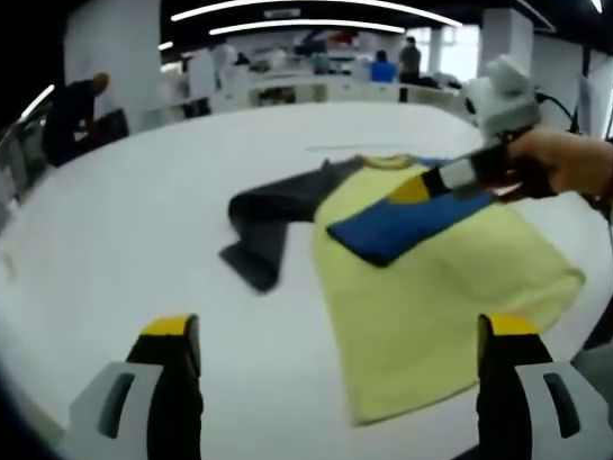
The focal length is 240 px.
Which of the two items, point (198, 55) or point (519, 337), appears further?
point (198, 55)

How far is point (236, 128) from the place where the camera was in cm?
72.4

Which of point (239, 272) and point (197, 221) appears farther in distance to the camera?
point (197, 221)

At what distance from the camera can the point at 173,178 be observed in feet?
1.534

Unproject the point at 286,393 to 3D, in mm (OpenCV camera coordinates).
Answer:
(-20, 129, 157)

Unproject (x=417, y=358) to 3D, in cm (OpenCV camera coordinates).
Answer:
(9.1, 11.2, 16.7)

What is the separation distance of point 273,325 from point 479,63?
5.369 meters

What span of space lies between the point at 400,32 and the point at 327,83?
5.120m

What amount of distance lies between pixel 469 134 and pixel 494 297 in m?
0.736

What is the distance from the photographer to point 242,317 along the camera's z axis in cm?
21.4

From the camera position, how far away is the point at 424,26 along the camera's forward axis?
3.906 metres

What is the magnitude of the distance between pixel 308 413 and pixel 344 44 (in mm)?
6799

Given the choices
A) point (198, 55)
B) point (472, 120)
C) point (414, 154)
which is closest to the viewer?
point (414, 154)

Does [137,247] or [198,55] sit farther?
[198,55]

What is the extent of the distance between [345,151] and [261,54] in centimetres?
623.1

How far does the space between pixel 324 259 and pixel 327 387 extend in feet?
0.467

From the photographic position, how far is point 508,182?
166mm

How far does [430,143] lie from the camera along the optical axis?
1.832 ft

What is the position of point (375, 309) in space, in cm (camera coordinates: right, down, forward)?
(6.3, 7.6, 21.1)

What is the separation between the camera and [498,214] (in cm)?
30.3

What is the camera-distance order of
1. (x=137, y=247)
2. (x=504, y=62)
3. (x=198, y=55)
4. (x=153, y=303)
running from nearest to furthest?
1. (x=504, y=62)
2. (x=153, y=303)
3. (x=137, y=247)
4. (x=198, y=55)

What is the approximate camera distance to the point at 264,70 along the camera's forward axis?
5.031 metres

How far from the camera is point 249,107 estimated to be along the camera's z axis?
2082 millimetres
